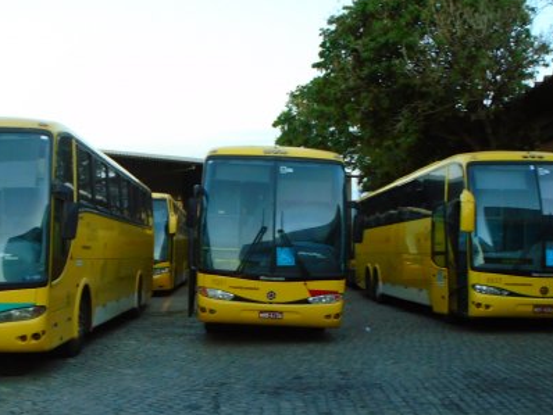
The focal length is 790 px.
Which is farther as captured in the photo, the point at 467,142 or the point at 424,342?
the point at 467,142

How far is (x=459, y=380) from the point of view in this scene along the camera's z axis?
30.7 ft

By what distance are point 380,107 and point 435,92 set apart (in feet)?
8.04

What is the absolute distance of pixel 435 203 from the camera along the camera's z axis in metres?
16.7

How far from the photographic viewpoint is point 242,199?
12.8 metres

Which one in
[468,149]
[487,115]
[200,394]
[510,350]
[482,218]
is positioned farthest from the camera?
[468,149]

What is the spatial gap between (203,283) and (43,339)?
3677 millimetres

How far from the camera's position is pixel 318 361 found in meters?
11.0

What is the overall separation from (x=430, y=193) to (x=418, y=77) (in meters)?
6.69

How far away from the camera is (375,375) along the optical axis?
31.9 ft

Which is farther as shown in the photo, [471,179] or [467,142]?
[467,142]

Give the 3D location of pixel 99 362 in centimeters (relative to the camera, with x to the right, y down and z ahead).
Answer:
(-246, 216, 1078)

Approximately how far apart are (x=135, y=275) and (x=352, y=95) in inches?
433

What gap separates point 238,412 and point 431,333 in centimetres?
775

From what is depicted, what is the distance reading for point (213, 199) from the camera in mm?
12838

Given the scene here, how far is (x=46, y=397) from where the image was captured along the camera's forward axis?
27.2ft

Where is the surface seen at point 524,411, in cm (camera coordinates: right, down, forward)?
(239, 197, 764)

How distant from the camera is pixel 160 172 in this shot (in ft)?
164

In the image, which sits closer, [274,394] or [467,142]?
[274,394]

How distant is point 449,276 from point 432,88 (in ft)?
29.4

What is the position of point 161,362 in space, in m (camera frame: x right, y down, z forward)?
(-1.59, 2.16, 10.79)

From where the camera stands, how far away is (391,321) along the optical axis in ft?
56.2

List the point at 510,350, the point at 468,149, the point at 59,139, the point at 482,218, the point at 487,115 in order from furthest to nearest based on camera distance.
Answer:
the point at 468,149 → the point at 487,115 → the point at 482,218 → the point at 510,350 → the point at 59,139
